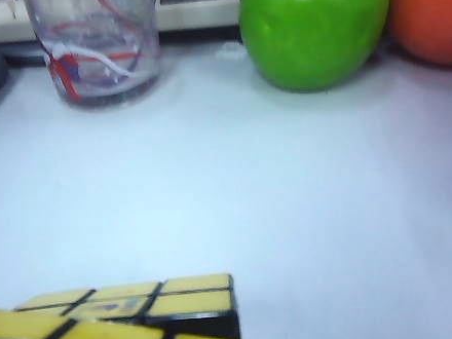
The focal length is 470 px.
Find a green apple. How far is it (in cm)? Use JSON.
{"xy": [310, 16], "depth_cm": 23.8}
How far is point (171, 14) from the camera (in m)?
0.32
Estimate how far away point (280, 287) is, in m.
0.18
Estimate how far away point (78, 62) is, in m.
0.28
